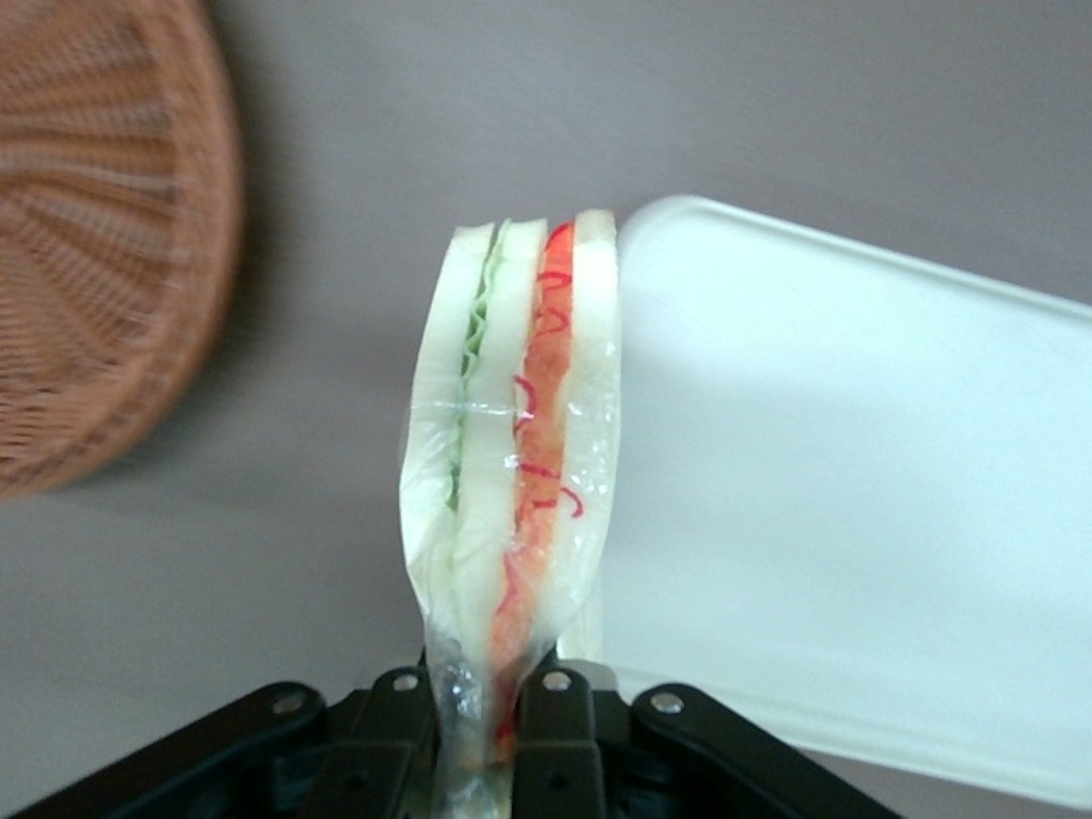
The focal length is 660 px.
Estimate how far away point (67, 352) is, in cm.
30.4
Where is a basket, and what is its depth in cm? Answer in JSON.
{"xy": [103, 239], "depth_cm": 29.1}
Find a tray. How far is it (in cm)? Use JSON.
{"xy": [853, 514], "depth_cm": 34.0}
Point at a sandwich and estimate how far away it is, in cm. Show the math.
Location: (514, 463)
Opposite edges: (399, 501), (608, 524)
Span in pixels = sqrt((608 - 399)^2 + (524 - 501)^2) = 210 px
True span: about 4.5 cm
Depth = focal length * true span / span in pixels = 660 * 4.5 / 210 = 14.1 cm
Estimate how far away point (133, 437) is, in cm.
27.3
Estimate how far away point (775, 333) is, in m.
0.315
